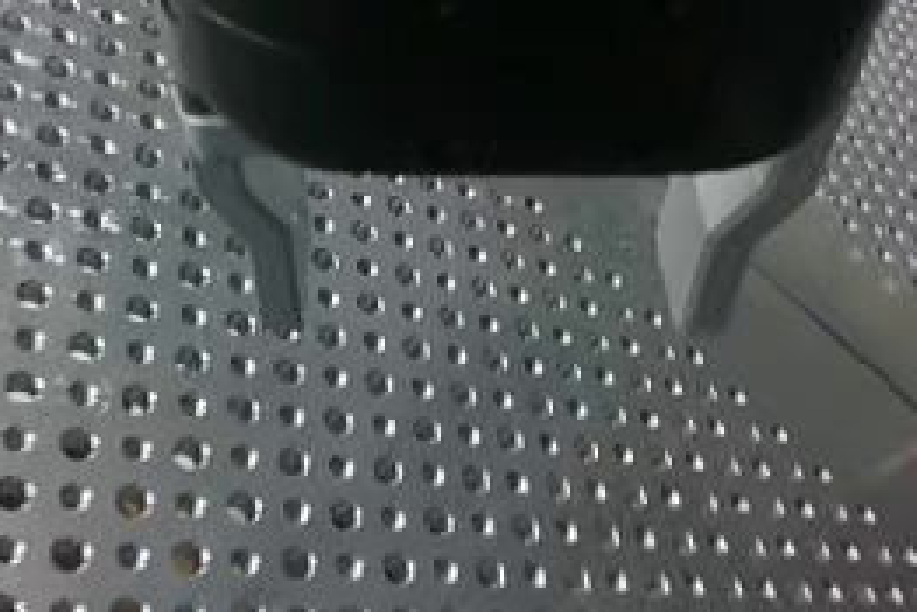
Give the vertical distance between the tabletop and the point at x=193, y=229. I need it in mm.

about 0 mm

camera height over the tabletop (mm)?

about 252 mm

